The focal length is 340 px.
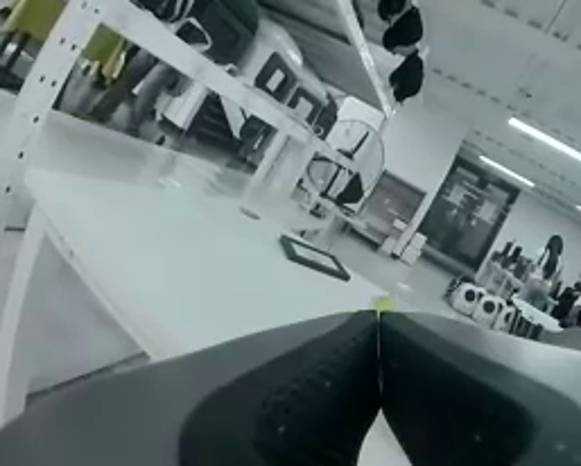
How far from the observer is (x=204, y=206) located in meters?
0.766

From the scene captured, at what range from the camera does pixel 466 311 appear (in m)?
4.242

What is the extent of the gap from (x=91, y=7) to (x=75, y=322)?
921mm

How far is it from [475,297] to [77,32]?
484.4cm

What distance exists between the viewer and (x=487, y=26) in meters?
2.309

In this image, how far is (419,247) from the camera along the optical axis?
4989mm

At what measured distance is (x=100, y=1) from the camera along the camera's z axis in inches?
16.39

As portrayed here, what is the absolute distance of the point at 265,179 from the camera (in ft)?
8.004

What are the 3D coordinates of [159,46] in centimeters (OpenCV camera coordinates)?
(-24.9, -31.6, 55.2)

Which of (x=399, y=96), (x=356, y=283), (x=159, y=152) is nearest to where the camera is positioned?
(x=356, y=283)

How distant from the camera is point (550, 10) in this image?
175.3 cm

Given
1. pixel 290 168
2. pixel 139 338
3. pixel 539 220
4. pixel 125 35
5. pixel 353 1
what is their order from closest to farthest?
pixel 139 338, pixel 125 35, pixel 353 1, pixel 290 168, pixel 539 220

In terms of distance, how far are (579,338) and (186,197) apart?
2815 mm

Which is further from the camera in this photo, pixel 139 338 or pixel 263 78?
pixel 263 78

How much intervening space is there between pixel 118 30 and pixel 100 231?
0.310m

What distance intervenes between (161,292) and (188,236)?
0.195 meters

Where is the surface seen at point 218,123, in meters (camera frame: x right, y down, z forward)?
(-1.061, -1.502, 4.728)

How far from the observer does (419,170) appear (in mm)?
4778

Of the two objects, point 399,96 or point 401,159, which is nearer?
point 399,96

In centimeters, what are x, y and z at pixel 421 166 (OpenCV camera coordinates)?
(193.6, -95.5, 476.3)

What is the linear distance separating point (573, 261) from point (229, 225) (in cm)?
567.7

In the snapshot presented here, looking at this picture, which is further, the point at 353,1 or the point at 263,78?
the point at 353,1

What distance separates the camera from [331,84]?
7.025ft
